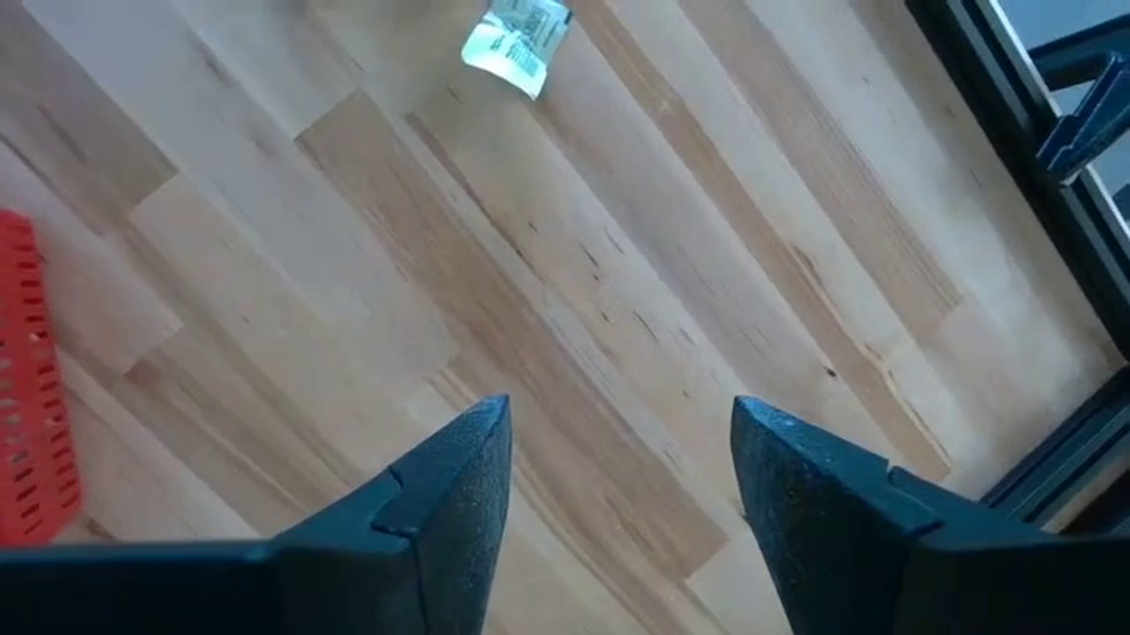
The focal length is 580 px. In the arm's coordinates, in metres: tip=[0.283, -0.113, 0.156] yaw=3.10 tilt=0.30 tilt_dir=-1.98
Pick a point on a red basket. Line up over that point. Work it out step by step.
Red basket: at (41, 493)
Going straight down, the gripper lands at: (555, 331)
Offset right in the picture ≈ -0.206 m
Offset up in the picture ≈ -0.060 m
Picture right, in the arm's axes = (cos(yaw), sin(yaw)) = (cos(3.10), sin(3.10)) = (-0.999, 0.042)
Picture up, in the arm's axes = (-sin(yaw), cos(yaw)) = (-0.042, -0.999)
Move = offset right × picture right + offset up × picture up = -0.206 × (-0.999, 0.042) + (-0.060) × (-0.042, -0.999) = (0.208, 0.051) m
Target = tip + move = (0.283, -0.113) + (0.208, 0.051) = (0.491, -0.062) m
Length of the move = √(0.208² + 0.051²) = 0.214 m
Already lined up (within 0.02 m)? 0.214 ≥ 0.02, so no
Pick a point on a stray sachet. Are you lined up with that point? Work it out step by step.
Stray sachet: at (519, 32)
Going straight down, the gripper lands at: (555, 331)
Offset right in the picture ≈ -0.018 m
Offset up in the picture ≈ 0.135 m
Picture right, in the arm's axes = (cos(yaw), sin(yaw)) = (cos(3.10), sin(3.10)) = (-0.999, 0.042)
Picture up, in the arm's axes = (-sin(yaw), cos(yaw)) = (-0.042, -0.999)
Move = offset right × picture right + offset up × picture up = -0.018 × (-0.999, 0.042) + 0.135 × (-0.042, -0.999) = (0.012, -0.136) m
Target = tip + move = (0.283, -0.113) + (0.012, -0.136) = (0.295, -0.249) m
Length of the move = √(0.012² + (-0.136)²) = 0.137 m
Lined up (within 0.02 m)? 0.137 ≥ 0.02, so no
